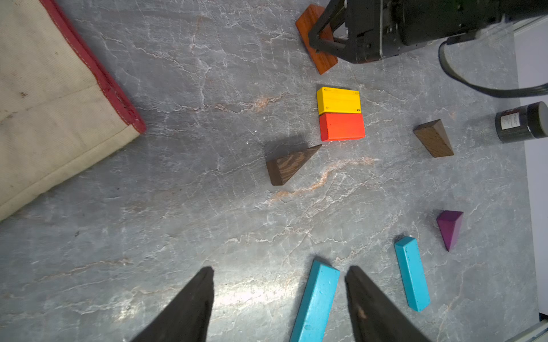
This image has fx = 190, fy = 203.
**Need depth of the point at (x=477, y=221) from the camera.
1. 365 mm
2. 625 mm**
1. 365 mm

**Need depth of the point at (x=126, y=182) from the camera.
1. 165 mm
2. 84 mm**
1. 165 mm

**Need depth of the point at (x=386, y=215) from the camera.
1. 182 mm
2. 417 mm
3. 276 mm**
3. 276 mm

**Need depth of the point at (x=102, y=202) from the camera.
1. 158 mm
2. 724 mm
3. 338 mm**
1. 158 mm

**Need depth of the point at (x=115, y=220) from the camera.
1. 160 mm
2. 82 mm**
1. 160 mm

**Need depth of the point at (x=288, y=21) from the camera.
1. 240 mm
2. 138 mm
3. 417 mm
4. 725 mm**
1. 240 mm

